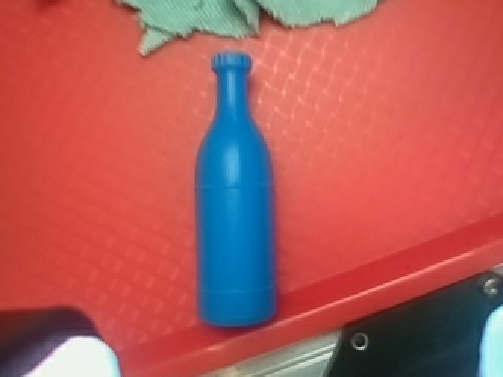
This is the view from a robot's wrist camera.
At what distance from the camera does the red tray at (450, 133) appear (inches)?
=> 8.9in.
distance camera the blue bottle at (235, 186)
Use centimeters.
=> The blue bottle at (235, 186) sits about 19.5cm away.
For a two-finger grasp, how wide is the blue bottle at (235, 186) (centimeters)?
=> It measures about 2.9cm.
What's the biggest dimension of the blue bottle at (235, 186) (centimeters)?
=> Estimated 10.8cm.
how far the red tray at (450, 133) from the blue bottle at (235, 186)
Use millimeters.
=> Approximately 101mm.
